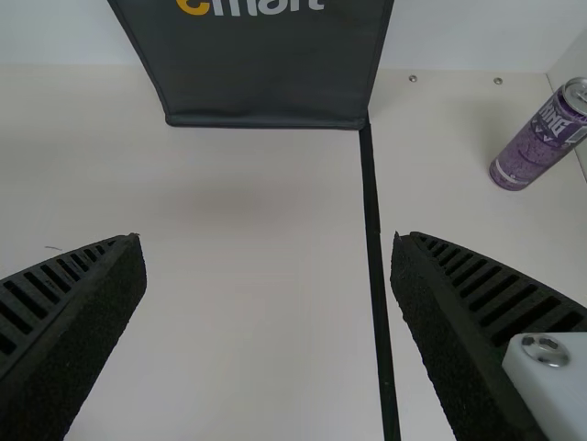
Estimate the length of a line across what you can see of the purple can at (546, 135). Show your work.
Real size ≈ 5.5 cm
Endpoints: (530, 120), (566, 153)
Size in pixels = √((566 - 530)² + (153 - 120)²) = 49 px
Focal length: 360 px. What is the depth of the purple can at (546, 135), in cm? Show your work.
Depth = focal length · real size / size in pixels = 360 · 5.5 / 49 = 40.4 cm
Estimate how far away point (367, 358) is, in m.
0.41
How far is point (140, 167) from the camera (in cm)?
50.8
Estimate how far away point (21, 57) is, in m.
0.58
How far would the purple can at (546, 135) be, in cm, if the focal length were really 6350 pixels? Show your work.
Depth = focal length · real size / size in pixels = 6350 · 5.5 / 49 = 712.8 cm
